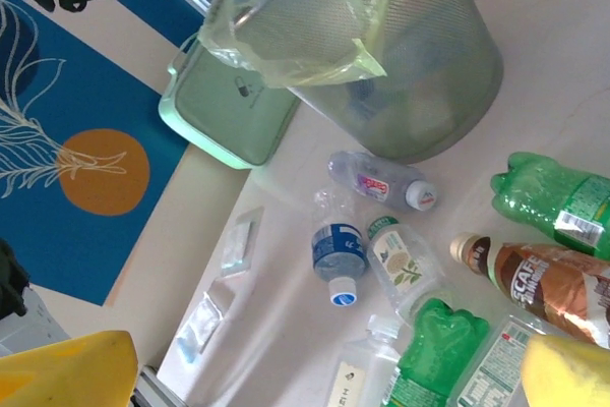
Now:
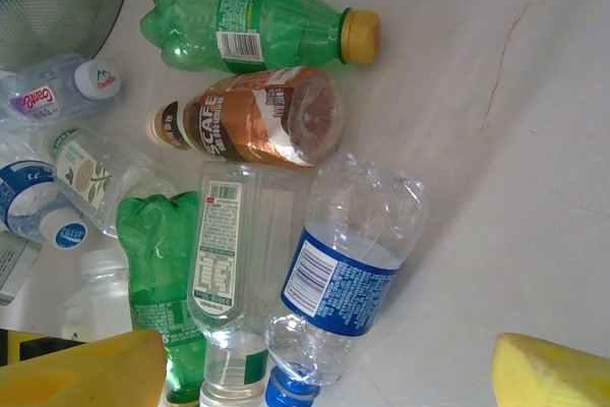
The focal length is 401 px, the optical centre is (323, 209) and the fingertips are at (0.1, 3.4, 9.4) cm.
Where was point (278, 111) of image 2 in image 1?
[604, 301]
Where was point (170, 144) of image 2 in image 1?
[467, 266]
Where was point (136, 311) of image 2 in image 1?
[407, 385]
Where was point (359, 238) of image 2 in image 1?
out of view
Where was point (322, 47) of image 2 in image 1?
out of view
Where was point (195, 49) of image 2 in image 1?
[531, 212]
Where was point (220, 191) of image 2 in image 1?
[518, 335]
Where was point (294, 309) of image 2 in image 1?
out of view
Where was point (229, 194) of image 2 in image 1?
[525, 341]
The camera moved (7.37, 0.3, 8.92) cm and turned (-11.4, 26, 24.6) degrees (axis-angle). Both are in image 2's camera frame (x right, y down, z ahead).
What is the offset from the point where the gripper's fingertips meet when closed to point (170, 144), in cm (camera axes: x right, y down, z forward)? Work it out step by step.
Match in image 1: (467, 266)
Lens distortion: small
With the camera's turn undone = (467, 266) rotated by (11.4, -26, -24.6) degrees = (277, 162)
Parallax in x = 277 - 170 = 107 px
Pixels from centre = 277 - 323 = -46 px
Depth = (focal length * move right - pixels from centre * move ahead) / parallax = (401 * 7.37 - (-46) * 8.92) / 107 = (2955.37 - (-410.32)) / 107 = 3365.69 / 107 = 31.5 cm
Right of the camera = (x - centre x) * depth / focal length = (170 - 323) * 31.5 / 401 = -12.0 cm
Down from the camera = (y - centre y) * depth / focal length = (144 - 209) * 31.5 / 401 = -5.1 cm
From the fingertips = (right, down, depth) - fingertips = (-12.0, -5.1, 31.5) - (0.1, 3.4, 9.4) = (-12.1, -8.5, 22.1) cm
Between the fingers? no
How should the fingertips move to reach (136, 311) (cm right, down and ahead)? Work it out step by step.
Match in image 1: (407, 385)
Lens distortion: small
With the camera's turn undone = (407, 385) rotated by (11.4, -26, -24.6) degrees = (272, 286)
Parallax in x = 272 - 136 = 136 px
Pixels from centre = 272 - 323 = -51 px
Depth = (focal length * move right - pixels from centre * move ahead) / parallax = (401 * 7.37 - (-51) * 8.92) / 136 = (2955.37 - (-454.92)) / 136 = 3410.29 / 136 = 25.1 cm
Right of the camera = (x - centre x) * depth / focal length = (136 - 323) * 25.1 / 401 = -11.7 cm
Down from the camera = (y - centre y) * depth / focal length = (311 - 209) * 25.1 / 401 = 6.4 cm
From the fingertips = (right, down, depth) - fingertips = (-11.7, 6.4, 25.1) - (0.1, 3.4, 9.4) = (-11.8, 3.0, 15.7) cm
Between the fingers? no
